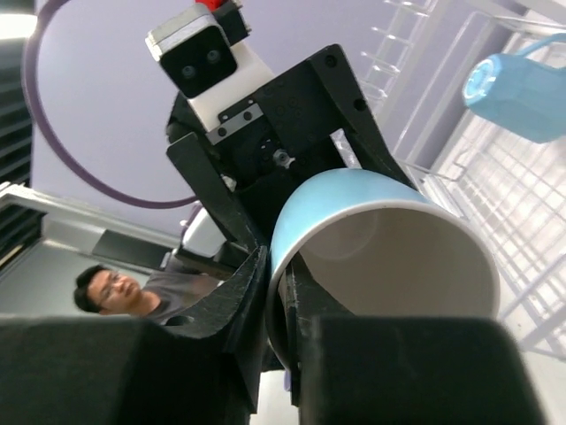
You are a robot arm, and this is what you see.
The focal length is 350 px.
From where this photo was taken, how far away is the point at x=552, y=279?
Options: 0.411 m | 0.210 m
0.411 m
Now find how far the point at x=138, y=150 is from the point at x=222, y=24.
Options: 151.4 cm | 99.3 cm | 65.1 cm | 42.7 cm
65.1 cm
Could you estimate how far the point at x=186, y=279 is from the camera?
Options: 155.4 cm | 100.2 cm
155.4 cm
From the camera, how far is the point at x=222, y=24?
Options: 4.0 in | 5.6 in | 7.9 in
7.9 in
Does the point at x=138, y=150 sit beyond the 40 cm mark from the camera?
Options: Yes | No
Yes
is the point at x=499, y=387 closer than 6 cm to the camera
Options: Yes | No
Yes
